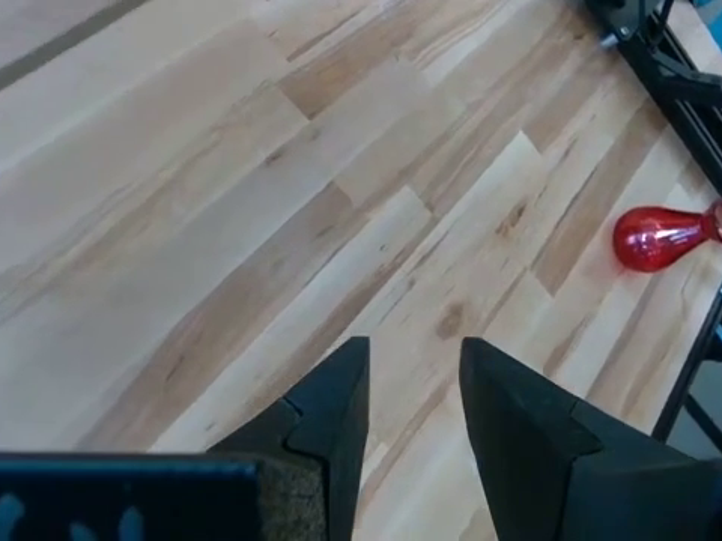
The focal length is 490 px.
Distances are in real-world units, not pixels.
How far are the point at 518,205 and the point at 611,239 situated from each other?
5.05 inches

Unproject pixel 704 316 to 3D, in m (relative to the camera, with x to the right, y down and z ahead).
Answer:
(0.401, 0.053, 0.550)

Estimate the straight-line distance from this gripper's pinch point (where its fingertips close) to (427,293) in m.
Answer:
0.296

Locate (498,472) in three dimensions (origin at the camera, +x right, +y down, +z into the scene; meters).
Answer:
(0.024, 0.036, 0.085)

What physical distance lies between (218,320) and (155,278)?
0.049 meters

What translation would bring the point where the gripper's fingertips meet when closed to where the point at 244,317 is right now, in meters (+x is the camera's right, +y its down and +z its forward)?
(-0.094, 0.013, 0.230)

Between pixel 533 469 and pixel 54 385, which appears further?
pixel 54 385

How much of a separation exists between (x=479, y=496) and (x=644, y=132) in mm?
448

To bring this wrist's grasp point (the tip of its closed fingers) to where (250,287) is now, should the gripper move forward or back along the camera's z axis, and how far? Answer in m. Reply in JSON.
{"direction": "forward", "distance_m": 0.235}

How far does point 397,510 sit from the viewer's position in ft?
1.189

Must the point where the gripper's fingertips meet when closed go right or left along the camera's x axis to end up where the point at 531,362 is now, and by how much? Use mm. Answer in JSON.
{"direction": "right", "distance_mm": 141}

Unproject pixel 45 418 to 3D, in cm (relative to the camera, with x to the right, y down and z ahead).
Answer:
(-18.2, 8.6, 28.5)

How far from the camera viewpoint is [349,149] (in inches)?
15.43

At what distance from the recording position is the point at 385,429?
1.209ft

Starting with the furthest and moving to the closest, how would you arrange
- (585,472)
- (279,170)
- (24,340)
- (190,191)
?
(279,170), (190,191), (24,340), (585,472)

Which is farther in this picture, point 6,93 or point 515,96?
point 515,96

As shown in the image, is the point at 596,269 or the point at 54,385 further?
the point at 596,269

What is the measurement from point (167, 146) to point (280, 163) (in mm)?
78

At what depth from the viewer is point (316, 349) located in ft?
1.170

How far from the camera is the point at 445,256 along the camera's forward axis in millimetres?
414

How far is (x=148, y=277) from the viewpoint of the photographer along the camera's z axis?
31.9 cm

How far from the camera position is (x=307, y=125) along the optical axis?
0.380 m

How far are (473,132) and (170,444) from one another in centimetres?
35.4

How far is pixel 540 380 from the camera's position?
0.272 feet

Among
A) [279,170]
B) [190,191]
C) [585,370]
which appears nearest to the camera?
[190,191]

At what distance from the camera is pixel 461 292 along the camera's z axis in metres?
0.415

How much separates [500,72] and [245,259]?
314 mm
